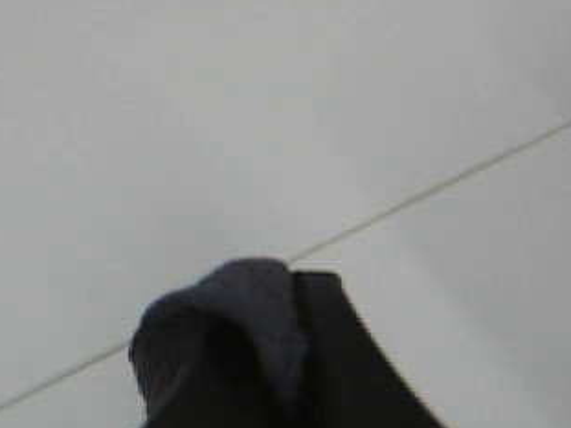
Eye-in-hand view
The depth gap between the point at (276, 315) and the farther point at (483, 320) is 18.3 inches.
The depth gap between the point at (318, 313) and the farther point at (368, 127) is 22.1 inches.
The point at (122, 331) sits 22.9 inches from the camera.
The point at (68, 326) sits 23.1 inches from the camera.
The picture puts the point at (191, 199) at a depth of 25.1 inches.
